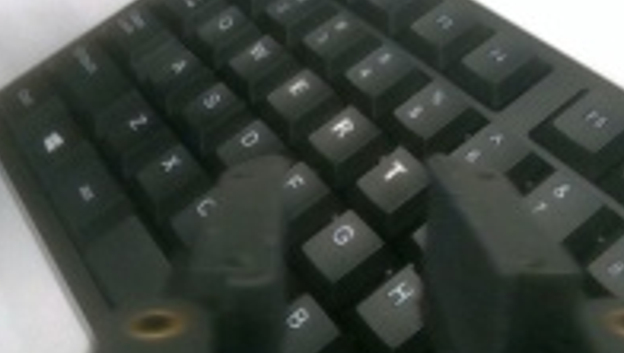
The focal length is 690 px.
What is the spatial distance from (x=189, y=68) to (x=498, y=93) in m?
0.083

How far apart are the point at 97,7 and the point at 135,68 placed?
0.214 feet

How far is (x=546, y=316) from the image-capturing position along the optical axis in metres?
0.074

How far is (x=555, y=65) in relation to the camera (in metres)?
0.167

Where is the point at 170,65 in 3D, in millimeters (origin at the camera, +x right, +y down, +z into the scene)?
(-40, -32, 194)

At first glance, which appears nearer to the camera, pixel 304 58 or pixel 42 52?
pixel 304 58

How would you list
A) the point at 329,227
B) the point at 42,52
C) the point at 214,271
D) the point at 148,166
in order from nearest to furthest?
the point at 214,271 → the point at 329,227 → the point at 148,166 → the point at 42,52

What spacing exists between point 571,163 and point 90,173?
4.61 inches

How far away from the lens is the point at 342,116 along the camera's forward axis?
0.169 m

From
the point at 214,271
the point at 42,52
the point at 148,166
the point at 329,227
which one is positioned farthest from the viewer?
the point at 42,52

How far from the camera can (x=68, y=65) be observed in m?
0.205

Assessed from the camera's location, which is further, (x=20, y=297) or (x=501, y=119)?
(x=20, y=297)

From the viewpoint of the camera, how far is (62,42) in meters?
0.242

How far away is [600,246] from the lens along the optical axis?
0.138 meters

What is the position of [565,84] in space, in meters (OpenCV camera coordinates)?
(0.059, -0.022, 0.163)

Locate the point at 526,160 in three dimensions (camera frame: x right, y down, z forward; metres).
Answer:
(0.046, -0.004, 0.150)

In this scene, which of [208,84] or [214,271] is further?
[208,84]

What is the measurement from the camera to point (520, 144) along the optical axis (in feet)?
0.500

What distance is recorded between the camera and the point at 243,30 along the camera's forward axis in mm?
196

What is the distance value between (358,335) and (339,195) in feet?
0.114

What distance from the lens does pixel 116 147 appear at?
181mm

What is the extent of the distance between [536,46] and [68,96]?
130 mm

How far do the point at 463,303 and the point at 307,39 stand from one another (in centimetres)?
11.5
